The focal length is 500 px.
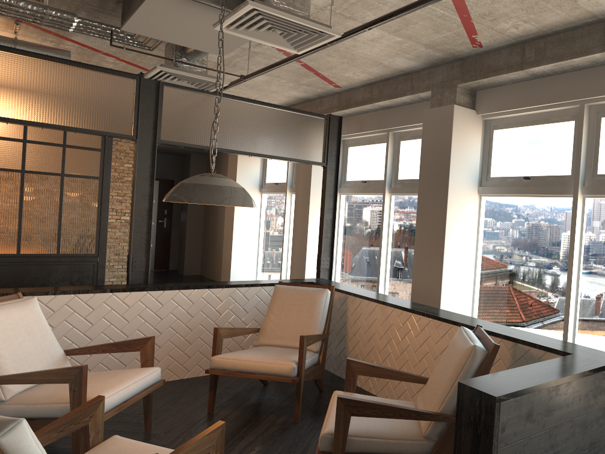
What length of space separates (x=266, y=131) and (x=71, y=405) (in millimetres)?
3521

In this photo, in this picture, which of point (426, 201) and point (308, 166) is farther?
point (308, 166)

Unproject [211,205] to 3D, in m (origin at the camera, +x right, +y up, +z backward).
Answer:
(-1.81, 0.45, -11.83)

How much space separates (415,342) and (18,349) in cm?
248

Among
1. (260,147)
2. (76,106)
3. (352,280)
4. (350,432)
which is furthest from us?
(352,280)

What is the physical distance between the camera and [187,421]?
400cm

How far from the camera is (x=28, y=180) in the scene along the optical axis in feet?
20.0

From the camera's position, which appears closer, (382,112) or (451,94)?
(451,94)

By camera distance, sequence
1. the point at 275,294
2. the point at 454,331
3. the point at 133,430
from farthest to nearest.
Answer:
the point at 275,294
the point at 133,430
the point at 454,331

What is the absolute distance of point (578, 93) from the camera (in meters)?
3.67

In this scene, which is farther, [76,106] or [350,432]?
[76,106]

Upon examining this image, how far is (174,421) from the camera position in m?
4.01

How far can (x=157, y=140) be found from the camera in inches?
216

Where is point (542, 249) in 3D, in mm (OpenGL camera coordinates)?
(2103, -202, -4132)

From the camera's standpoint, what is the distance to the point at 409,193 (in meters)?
5.88

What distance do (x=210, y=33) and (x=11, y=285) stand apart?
3.46 m

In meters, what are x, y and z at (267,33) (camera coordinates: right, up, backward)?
(-0.21, 1.29, -3.57)

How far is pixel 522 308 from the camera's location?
4311 mm

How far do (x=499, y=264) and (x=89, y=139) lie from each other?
4.55 meters

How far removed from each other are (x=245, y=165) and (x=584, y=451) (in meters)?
8.08

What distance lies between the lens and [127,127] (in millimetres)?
5412

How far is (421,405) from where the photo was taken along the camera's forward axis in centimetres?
287

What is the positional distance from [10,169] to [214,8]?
3312 millimetres
